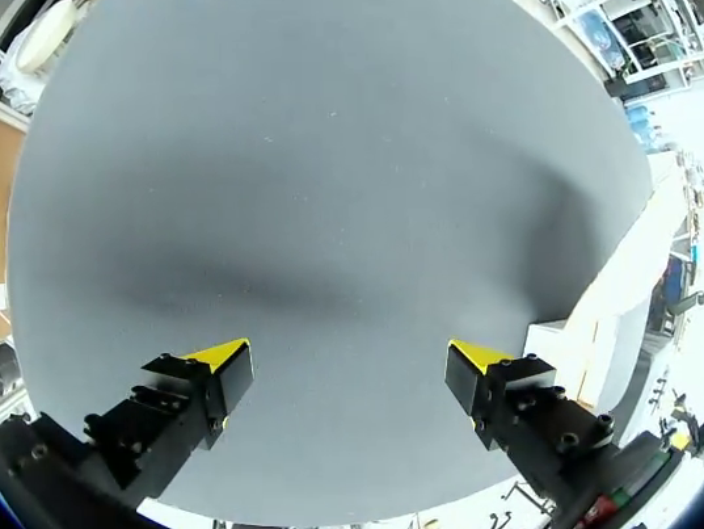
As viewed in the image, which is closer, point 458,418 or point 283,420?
point 283,420

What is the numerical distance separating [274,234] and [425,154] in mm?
121

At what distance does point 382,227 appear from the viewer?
0.18 meters

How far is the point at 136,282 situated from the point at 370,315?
0.16 metres

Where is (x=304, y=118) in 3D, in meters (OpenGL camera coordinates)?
(-0.031, 0.095, -0.162)

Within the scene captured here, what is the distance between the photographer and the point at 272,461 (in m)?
0.17

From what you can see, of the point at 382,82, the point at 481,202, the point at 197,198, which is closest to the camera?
the point at 197,198

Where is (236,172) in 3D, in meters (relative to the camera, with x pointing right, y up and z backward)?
(-0.072, 0.056, -0.155)

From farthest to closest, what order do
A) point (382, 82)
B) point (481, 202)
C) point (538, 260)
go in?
point (538, 260), point (481, 202), point (382, 82)

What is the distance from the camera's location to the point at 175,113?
0.14 meters

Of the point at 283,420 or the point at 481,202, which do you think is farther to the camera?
the point at 481,202

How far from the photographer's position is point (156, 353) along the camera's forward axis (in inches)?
5.83

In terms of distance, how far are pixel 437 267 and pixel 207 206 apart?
161 mm

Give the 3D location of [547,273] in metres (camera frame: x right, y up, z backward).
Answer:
(0.200, -0.013, -0.233)

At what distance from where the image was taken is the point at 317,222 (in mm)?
171

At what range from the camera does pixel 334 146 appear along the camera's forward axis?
0.17m

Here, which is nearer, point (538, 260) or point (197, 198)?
point (197, 198)

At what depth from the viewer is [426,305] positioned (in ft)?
0.64

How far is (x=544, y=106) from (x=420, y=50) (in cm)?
17.2

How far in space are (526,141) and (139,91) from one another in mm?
341

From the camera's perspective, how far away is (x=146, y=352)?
146mm

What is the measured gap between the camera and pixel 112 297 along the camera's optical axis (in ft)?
0.45

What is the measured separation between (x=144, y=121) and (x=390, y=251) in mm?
197
